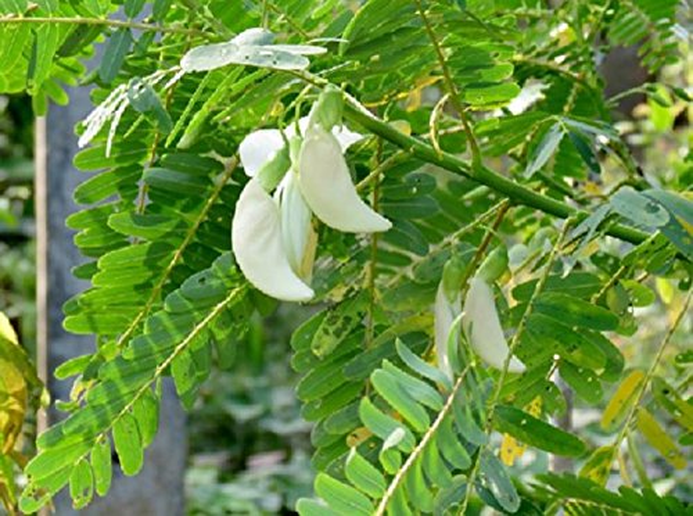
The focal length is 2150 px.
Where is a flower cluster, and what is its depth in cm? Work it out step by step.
Pixel: (295, 199)
Endpoints: (265, 293), (331, 90)
Span in the image = √((331 - 265)² + (293 - 90)²) = 213 px
True span ≈ 7.6 cm
Depth = focal length × true span / span in the image = 2150 × 7.6 / 213 = 76.7 cm
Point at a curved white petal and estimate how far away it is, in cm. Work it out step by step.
Pixel: (264, 246)
Endpoints: (243, 189), (284, 300)
Span in the image = √((284 - 243)² + (300 - 189)²) = 118 px
True span ≈ 4.2 cm
Depth = focal length × true span / span in the image = 2150 × 4.2 / 118 = 76.5 cm
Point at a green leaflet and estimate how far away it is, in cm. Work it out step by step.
Pixel: (537, 432)
Endpoints: (495, 414), (584, 451)
Span in the image = √((584 - 495)² + (451 - 414)²) = 96 px
True span ≈ 3.7 cm
Depth = focal length × true span / span in the image = 2150 × 3.7 / 96 = 82.9 cm
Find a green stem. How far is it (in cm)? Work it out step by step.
Pixel: (465, 168)
Endpoints: (293, 74), (636, 243)
Span in the image = √((636 - 293)² + (243 - 74)²) = 382 px
True span ≈ 14.6 cm
Depth = focal length × true span / span in the image = 2150 × 14.6 / 382 = 82.2 cm
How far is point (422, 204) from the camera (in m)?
0.918
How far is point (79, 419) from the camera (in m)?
0.863
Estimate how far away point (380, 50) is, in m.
0.816
